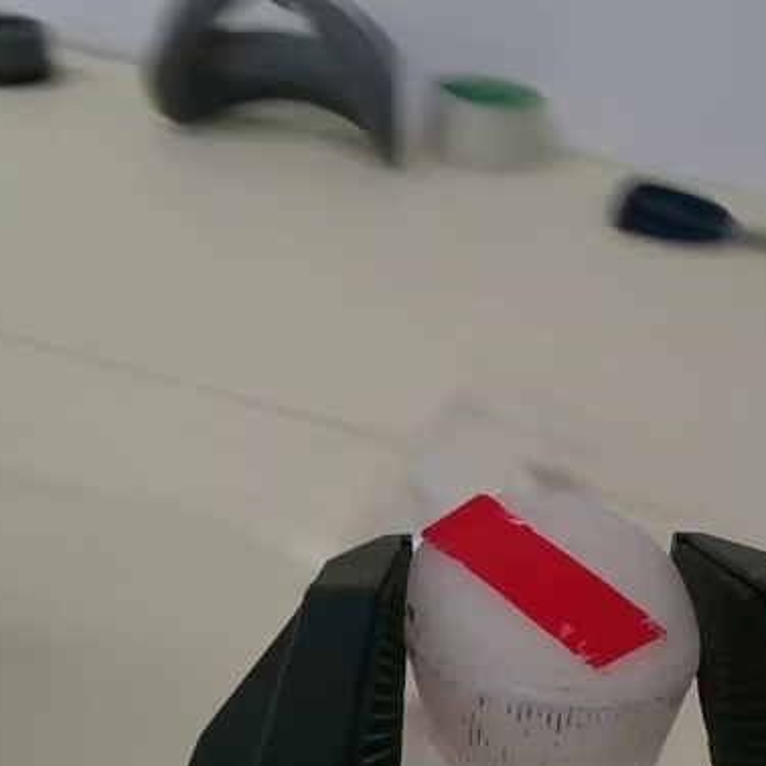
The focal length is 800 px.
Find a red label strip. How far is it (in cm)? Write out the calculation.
Position in the image: (533, 572)
Endpoints: (452, 512), (634, 651)
Span in pixels = √((634 - 452)² + (651 - 512)²) = 229 px
Physical span ≈ 2.7 cm
Distance from the camera = focal length · physical span / span in pixels = 800 · 2.7 / 229 = 9.4 cm
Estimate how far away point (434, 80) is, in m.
0.626
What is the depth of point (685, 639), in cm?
8.7
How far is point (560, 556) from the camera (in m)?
0.092
